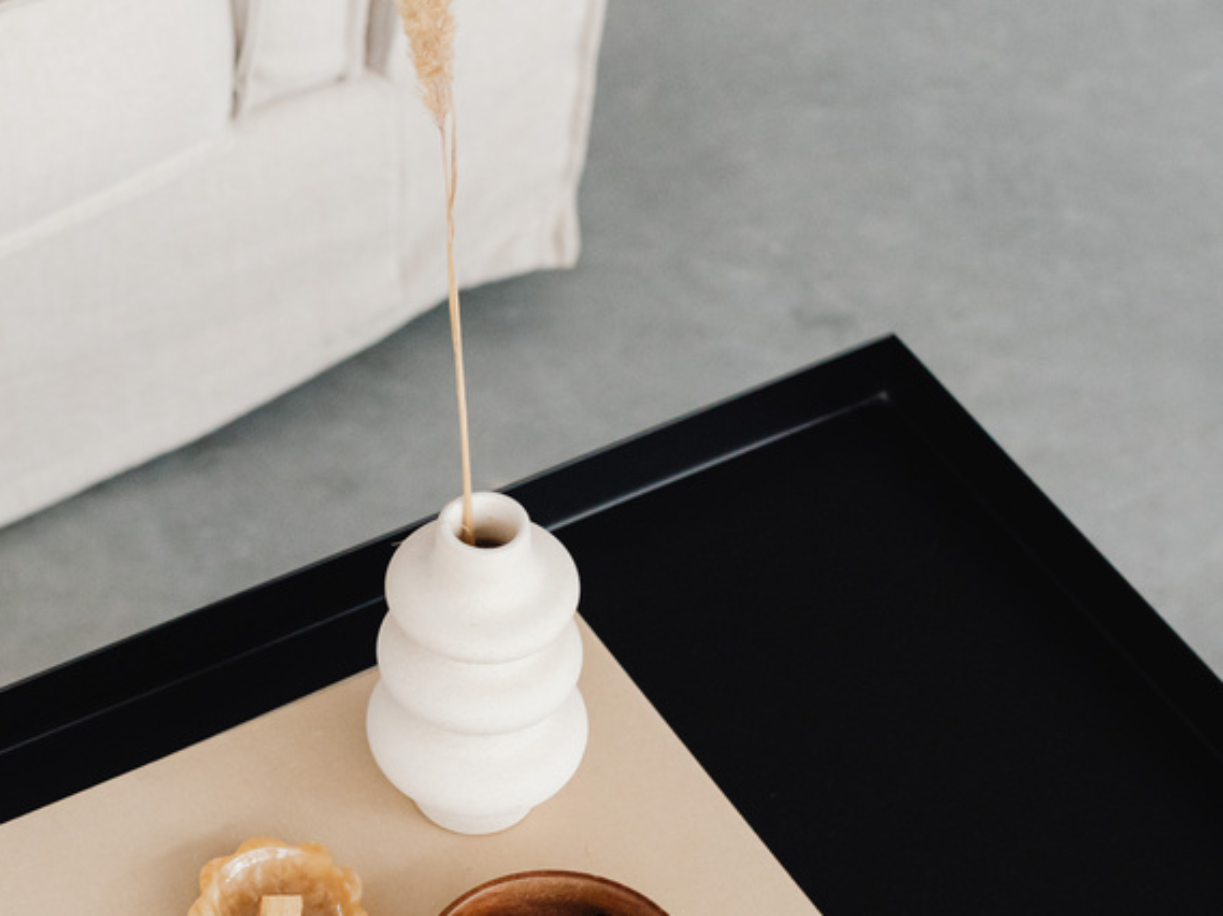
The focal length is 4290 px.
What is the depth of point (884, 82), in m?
2.539
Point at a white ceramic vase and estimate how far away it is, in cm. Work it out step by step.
Position in the image: (480, 669)
Opposite edges: (473, 831), (488, 493)
Apparent size = sqrt((488 - 473)**2 + (831 - 493)**2) = 338 px
Real size ~ 12.2 cm
Depth = focal length * real size / apparent size = 4290 * 12.2 / 338 = 154.8 cm
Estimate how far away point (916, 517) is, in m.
1.771
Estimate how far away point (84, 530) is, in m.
2.255
